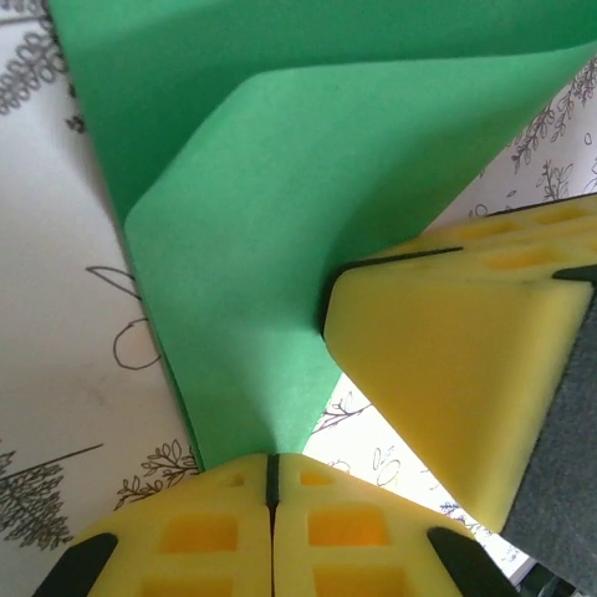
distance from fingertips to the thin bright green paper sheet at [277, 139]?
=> About 6.2 cm straight-line.
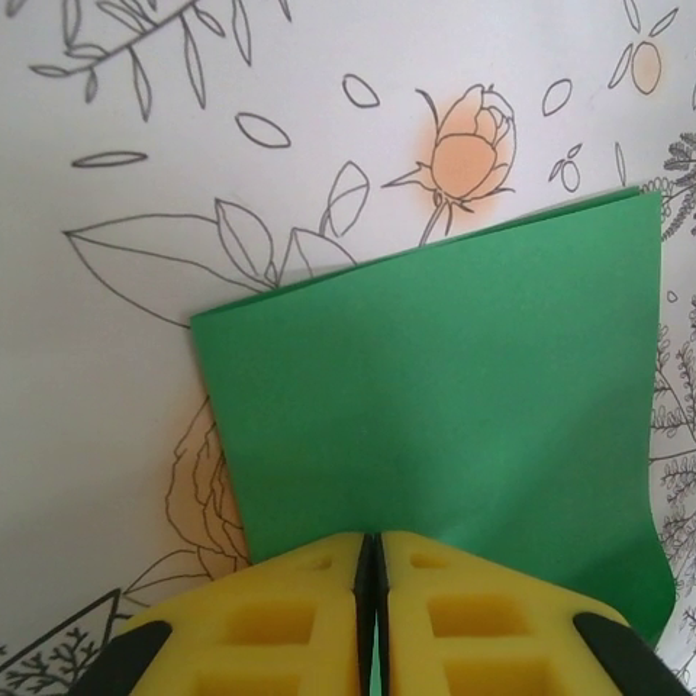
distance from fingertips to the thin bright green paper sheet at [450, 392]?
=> About 3.0 cm straight-line.
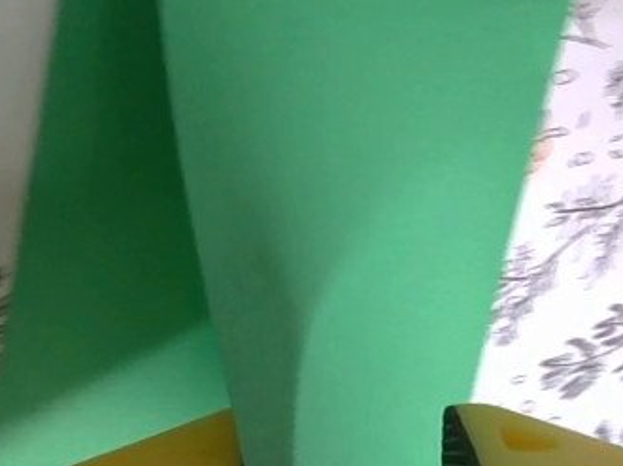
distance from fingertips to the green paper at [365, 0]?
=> About 6.2 cm straight-line.
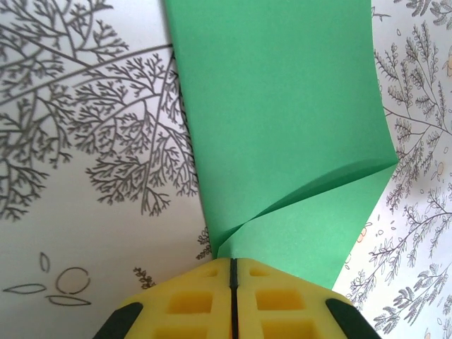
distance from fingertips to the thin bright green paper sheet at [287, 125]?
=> About 5.5 cm straight-line.
